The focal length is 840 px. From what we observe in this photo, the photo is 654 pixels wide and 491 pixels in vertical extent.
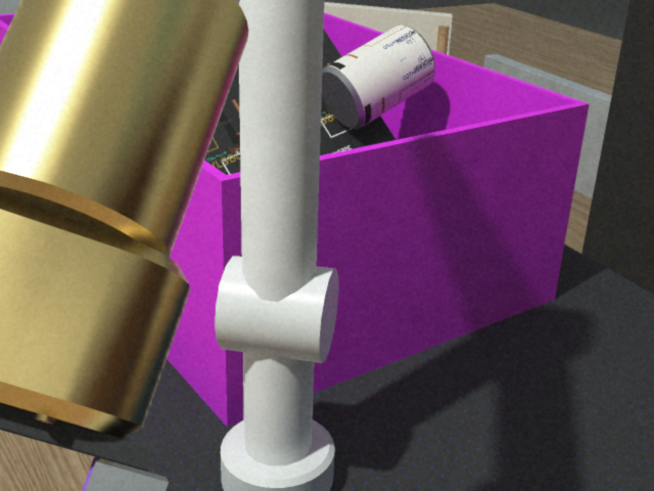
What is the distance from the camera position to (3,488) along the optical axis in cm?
180.4

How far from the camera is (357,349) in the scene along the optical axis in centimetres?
75.8

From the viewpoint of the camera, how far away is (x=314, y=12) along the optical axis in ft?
1.556

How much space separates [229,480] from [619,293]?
518mm

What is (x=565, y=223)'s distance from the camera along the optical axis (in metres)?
0.867

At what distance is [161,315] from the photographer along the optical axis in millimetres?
220

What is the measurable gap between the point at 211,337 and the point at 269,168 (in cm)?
22.4

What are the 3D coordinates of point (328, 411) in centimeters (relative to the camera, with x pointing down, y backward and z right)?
(14.3, -72.6, 0.1)

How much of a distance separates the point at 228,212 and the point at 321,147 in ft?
1.035

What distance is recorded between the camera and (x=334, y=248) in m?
0.694

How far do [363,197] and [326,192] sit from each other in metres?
0.039

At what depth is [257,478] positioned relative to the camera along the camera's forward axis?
60.1cm

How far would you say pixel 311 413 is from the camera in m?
0.616

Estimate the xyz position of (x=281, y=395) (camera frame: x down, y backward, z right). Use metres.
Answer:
(0.103, -0.584, -0.031)

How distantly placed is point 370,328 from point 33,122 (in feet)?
1.869

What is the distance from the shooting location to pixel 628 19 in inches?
76.70

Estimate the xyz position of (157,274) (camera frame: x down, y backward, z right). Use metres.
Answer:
(0.007, -0.219, -0.043)
